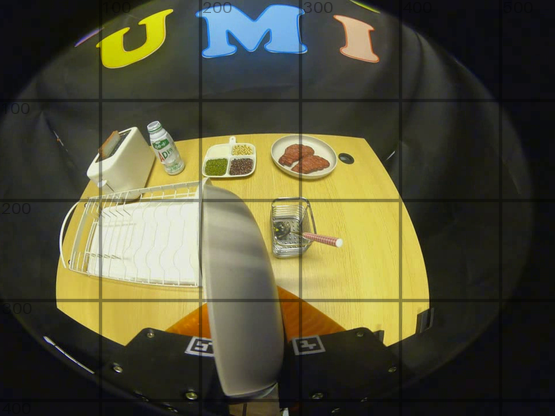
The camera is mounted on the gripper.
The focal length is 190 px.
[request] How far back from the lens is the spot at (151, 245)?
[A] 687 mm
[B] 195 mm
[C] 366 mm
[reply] C
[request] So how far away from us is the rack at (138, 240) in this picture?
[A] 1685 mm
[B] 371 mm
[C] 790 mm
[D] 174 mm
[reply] B
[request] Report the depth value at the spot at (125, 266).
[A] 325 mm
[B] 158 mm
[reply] A
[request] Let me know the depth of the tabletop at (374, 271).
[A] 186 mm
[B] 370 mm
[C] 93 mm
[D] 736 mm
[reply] B
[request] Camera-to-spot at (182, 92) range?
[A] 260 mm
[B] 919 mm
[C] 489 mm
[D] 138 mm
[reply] C
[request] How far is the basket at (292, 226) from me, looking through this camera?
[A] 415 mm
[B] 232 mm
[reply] A
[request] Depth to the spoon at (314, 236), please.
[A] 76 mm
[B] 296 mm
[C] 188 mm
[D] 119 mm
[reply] B
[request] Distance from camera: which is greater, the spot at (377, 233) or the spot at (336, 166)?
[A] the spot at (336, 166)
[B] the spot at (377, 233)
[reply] A
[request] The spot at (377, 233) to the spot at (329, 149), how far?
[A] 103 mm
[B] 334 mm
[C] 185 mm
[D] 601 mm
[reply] B
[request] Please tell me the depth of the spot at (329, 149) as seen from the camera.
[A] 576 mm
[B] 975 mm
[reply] A
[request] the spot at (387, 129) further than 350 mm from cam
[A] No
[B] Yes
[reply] B
